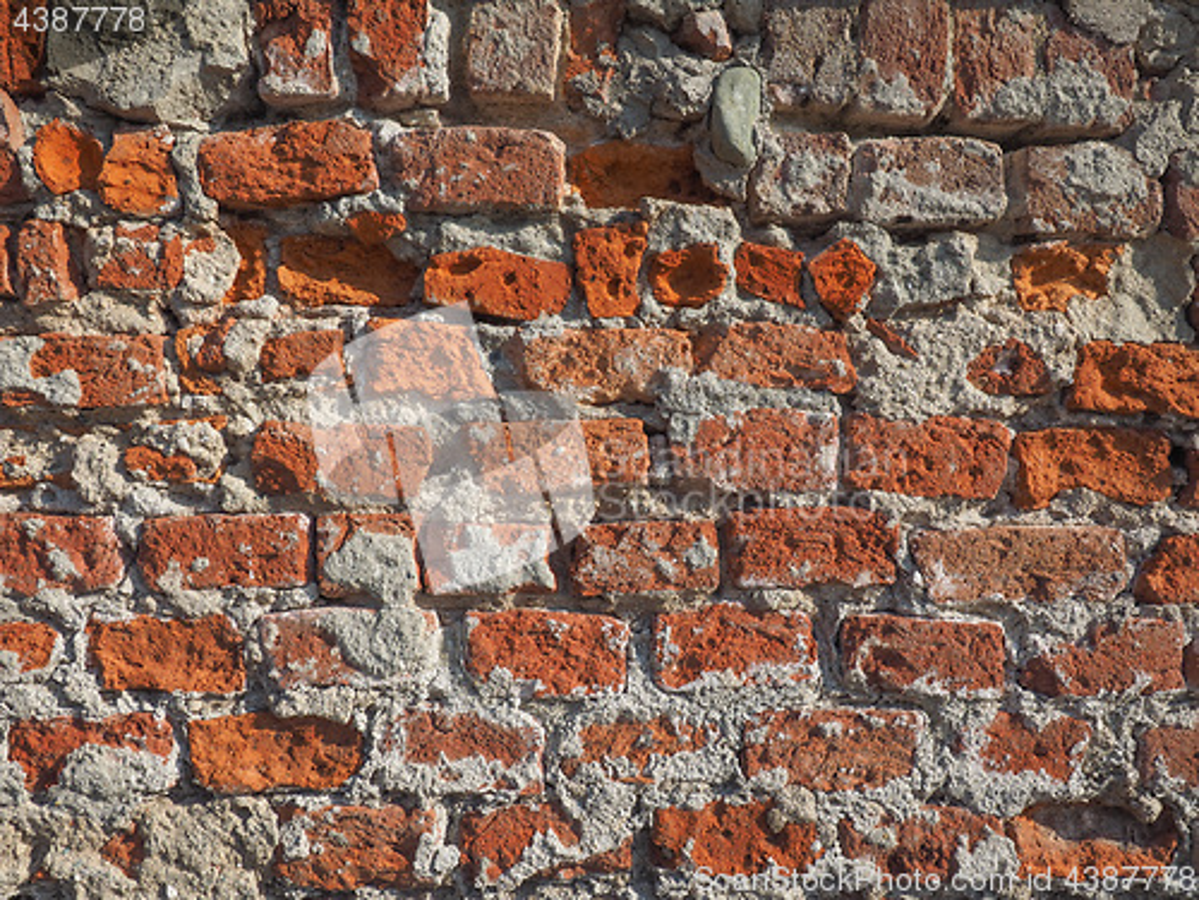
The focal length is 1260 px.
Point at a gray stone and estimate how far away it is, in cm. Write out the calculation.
Position in the image: (737, 116)
Edge pixels: (732, 164), (739, 68)
Apparent span = √((739 − 732)² + (164 − 68)²) = 96 px
Real span ≈ 11.4 cm
Depth = focal length × real span ÷ apparent span = 1260 × 11.4 ÷ 96 = 149.6 cm
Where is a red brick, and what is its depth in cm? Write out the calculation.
Position in the image: (1022, 565)
Edge pixels: (917, 565), (1125, 562)
Apparent span = √((1125 − 917)² + (565 − 562)²) = 208 px
Real span ≈ 25.3 cm
Depth = focal length × real span ÷ apparent span = 1260 × 25.3 ÷ 208 = 153.3 cm
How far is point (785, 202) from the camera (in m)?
1.514
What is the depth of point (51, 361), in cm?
147.0
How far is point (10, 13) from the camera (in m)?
1.467
